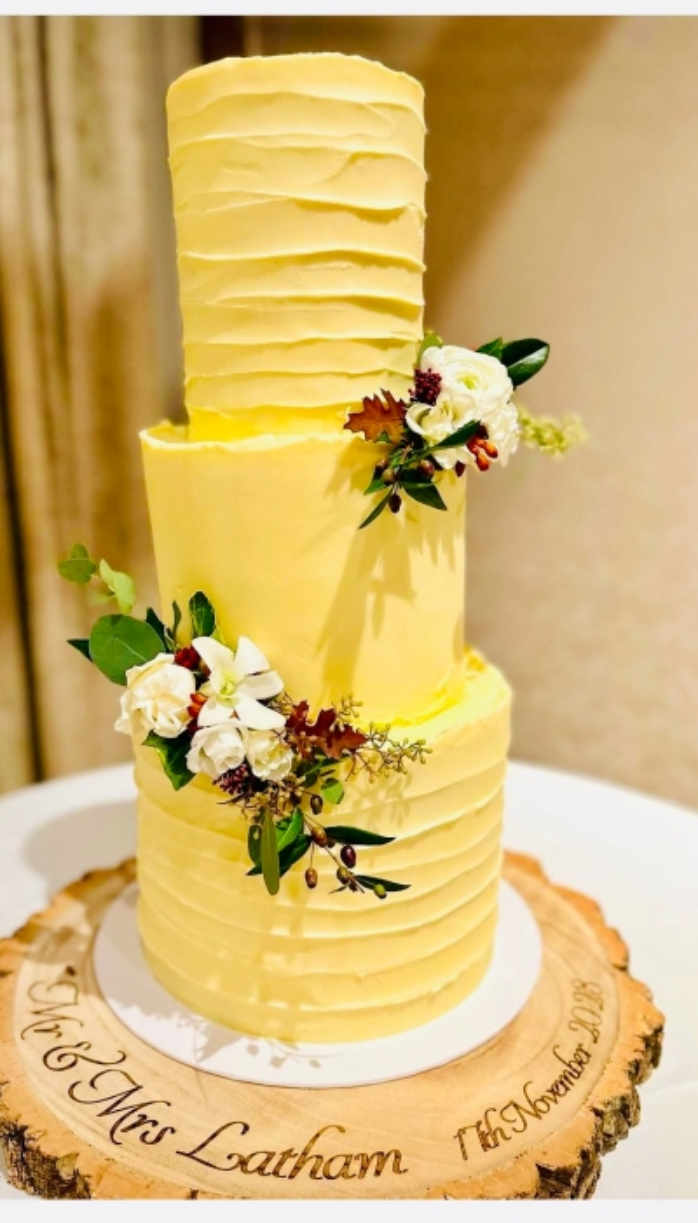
the top cake tier at 297,239 major axis length (centimeters): 22.2
the three-tier wedding cake at 304,578 max extent (centimeters): 59.6
the three-tier wedding cake at 304,578 span across (centimeters): 23.2
the floral arrangement on cake at 239,730 to the top cake tier at 297,239 dist (centimeters): 28.6
distance camera to the three-tier wedding cake at 304,578 (centimeters): 75.8
the top cake tier at 297,239 width estimate (centimeters): 14.4
the floral arrangement on cake at 239,730 length estimate (centimeters): 27.9
